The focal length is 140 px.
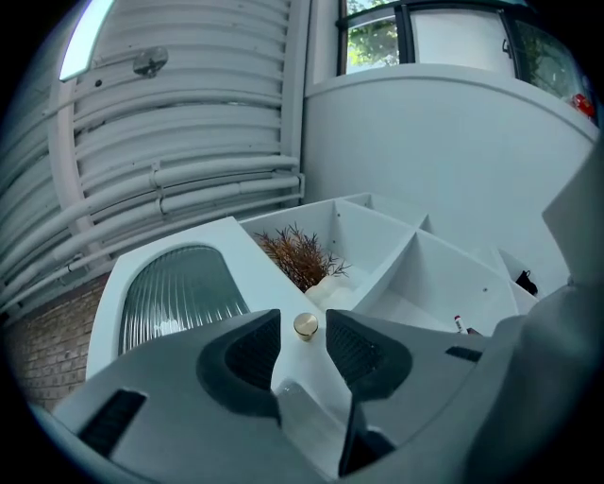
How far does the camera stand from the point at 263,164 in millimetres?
886

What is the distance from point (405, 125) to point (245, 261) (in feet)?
3.262

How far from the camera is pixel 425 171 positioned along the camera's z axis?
58.2 cm

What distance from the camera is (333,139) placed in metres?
0.958

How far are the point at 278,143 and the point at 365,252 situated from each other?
1.340 meters

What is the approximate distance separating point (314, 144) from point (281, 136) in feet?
1.214

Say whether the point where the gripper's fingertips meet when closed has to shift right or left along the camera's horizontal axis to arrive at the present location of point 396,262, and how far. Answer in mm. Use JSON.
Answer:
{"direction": "right", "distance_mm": 205}

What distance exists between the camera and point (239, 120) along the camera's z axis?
93.8 centimetres

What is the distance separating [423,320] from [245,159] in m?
1.181

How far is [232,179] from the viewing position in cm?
108.7

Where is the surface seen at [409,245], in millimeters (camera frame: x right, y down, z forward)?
(302, 19, 356)

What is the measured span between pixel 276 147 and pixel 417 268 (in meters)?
1.483

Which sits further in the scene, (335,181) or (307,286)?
(335,181)

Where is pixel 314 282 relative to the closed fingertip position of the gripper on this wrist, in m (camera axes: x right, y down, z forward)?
(0.016, 0.043, 0.197)

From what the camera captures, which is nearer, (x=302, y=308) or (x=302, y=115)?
(x=302, y=308)

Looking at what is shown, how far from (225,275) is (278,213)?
0.278m

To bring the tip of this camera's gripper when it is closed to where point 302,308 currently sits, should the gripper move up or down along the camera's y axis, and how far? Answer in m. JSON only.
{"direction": "down", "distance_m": 0.021}

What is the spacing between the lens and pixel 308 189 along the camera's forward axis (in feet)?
4.481

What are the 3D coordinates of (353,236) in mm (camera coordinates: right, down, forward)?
(196, -7, 548)

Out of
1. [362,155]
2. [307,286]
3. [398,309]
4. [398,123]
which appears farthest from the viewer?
[362,155]

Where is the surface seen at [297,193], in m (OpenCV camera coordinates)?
(-0.056, -0.402, 1.229)

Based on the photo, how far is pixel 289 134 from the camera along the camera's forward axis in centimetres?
114.2

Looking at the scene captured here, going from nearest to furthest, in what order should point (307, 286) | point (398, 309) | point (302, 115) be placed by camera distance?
point (307, 286), point (398, 309), point (302, 115)

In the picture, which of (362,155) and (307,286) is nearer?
(307,286)

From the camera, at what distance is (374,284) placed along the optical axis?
19.4cm

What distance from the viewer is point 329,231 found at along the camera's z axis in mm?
615

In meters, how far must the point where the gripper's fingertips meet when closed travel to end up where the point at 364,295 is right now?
0.103
